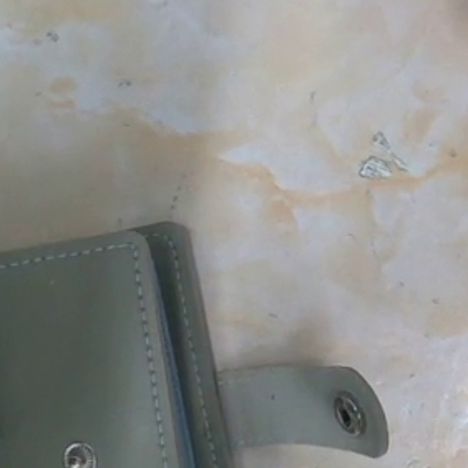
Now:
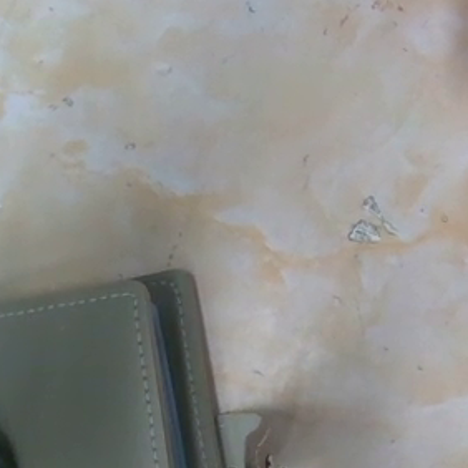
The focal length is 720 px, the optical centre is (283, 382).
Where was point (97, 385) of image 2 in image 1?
[112, 332]
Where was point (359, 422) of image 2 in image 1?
[378, 359]
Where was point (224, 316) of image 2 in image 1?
[235, 258]
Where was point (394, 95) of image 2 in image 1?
[398, 31]
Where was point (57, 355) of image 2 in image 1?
[65, 303]
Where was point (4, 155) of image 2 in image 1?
out of view
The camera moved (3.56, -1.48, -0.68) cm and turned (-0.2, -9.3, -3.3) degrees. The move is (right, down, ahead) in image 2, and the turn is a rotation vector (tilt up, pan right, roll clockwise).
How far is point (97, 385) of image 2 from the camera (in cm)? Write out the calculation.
In image 1: (112, 332)
Lens distortion: small
Without the rotation = (112, 332) rotated by (0.2, 9.3, 3.3) degrees = (235, 325)
Disparity in x = 235 − 97 = 138 px
Pixels from centre = 235 − 283 = -48 px
Depth = (focal length × move right − pixels from centre × move ahead) / disparity = (720 × 3.56 − (-48) × (-0.68)) / 138 = (2563.2 − 32.64) / 138 = 2530.56 / 138 = 18.3 cm
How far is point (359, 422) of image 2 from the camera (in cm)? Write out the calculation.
In image 1: (378, 359)
Lens distortion: small
Without the rotation = (378, 359) rotated by (0.2, 9.3, 3.3) degrees = (502, 365)
Disparity in x = 502 − 359 = 143 px
Pixels from centre = 502 − 283 = 219 px
Depth = (focal length × move right − pixels from centre × move ahead) / disparity = (720 × 3.56 − 219 × (-0.68)) / 143 = (2563.2 − (-148.92)) / 143 = 2712.12 / 143 = 19.0 cm
